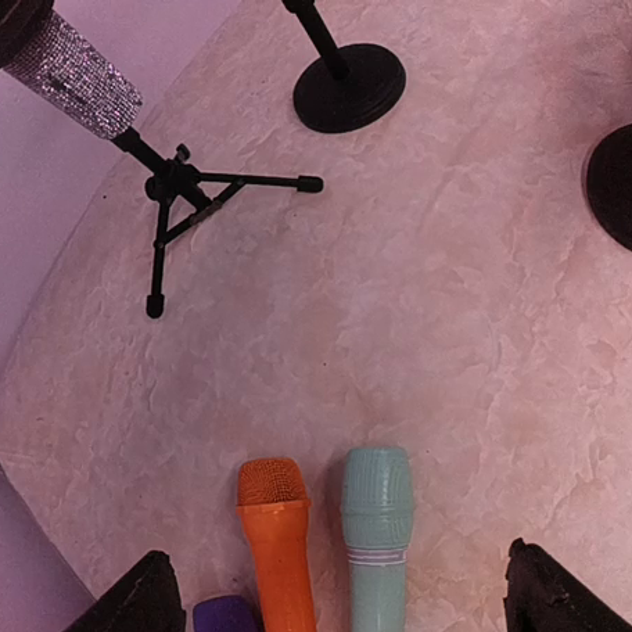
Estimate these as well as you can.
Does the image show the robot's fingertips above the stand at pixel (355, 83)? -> no
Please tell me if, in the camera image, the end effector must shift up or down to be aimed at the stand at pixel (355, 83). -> up
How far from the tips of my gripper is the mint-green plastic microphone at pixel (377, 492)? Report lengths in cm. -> 18.0
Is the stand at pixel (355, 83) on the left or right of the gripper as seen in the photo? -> right
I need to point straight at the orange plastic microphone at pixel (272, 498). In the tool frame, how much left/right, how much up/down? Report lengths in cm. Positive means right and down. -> [-4.0, 13.1]
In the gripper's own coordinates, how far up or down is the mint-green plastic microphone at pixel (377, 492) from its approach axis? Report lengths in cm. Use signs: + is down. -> 11.2
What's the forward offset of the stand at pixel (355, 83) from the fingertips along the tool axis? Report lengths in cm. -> 40.1
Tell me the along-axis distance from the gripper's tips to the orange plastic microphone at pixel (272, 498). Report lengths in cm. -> 15.3
